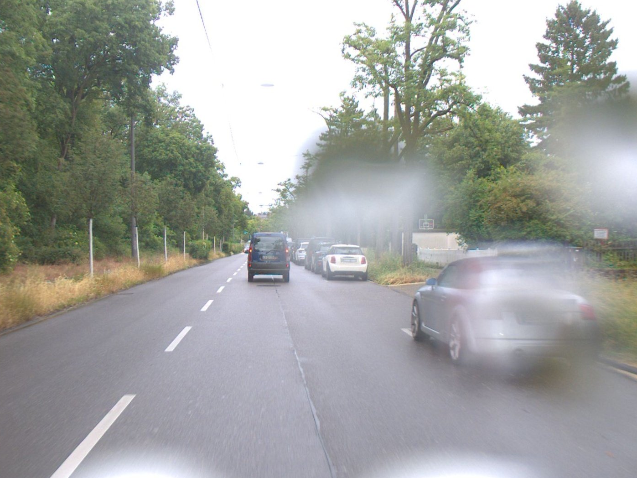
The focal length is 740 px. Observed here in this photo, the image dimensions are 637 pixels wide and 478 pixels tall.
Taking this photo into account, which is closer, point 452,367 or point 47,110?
point 452,367

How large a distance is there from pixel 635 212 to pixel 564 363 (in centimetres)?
1908

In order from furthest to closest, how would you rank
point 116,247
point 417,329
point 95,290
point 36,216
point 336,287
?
point 116,247, point 36,216, point 336,287, point 95,290, point 417,329

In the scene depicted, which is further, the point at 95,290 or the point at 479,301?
the point at 95,290

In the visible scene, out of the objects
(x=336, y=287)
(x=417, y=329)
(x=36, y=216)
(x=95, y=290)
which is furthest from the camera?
(x=36, y=216)

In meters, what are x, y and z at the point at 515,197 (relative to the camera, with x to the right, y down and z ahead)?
(7.33, -1.47, 27.80)

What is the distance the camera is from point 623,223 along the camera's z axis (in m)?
26.9

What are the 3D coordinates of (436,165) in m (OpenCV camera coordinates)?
(9.64, -5.69, 60.62)

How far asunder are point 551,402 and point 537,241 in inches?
807

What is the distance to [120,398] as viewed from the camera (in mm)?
7095

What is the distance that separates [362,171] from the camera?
43370mm

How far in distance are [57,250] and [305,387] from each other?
3529cm

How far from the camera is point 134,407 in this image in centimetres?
677

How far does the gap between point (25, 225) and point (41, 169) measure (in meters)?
6.49

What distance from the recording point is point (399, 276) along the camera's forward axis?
27.8 meters

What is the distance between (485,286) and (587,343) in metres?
1.44

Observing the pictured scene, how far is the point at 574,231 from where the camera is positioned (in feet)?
87.3

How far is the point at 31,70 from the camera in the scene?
38815 millimetres

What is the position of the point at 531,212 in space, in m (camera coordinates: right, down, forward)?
(7.85, -0.92, 27.54)

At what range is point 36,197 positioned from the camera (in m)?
35.5

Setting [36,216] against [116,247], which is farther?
[116,247]

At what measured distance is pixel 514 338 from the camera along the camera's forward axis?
8.84 meters

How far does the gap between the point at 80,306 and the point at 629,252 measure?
18.9m
